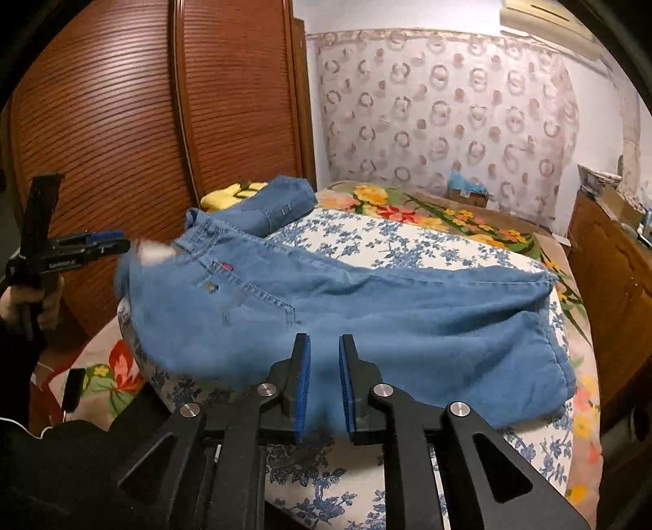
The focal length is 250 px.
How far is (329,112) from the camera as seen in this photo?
2.01m

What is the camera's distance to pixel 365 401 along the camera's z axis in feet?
0.25

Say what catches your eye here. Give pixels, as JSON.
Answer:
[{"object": "pants", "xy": [367, 318]}, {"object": "floral cushion", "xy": [408, 241]}]

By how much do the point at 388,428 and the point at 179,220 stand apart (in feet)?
3.51

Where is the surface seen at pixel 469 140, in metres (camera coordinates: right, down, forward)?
(1.086, -1.045, 1.549)

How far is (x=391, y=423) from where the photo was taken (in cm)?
6.6

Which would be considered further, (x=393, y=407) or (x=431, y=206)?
(x=431, y=206)

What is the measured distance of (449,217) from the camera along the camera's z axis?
1198 mm

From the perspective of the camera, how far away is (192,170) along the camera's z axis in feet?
2.83

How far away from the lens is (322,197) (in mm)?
1368

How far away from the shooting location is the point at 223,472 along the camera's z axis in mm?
44

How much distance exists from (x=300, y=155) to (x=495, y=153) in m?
1.43

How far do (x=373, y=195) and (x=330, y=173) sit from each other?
1162 millimetres

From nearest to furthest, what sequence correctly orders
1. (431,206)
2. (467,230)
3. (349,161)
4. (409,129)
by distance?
1. (467,230)
2. (431,206)
3. (409,129)
4. (349,161)

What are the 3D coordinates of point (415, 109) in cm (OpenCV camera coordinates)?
(69.8, -131.7, 163.3)

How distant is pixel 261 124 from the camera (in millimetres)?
1095

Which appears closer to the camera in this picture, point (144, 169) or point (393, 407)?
point (393, 407)

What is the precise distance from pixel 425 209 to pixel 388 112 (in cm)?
109.0
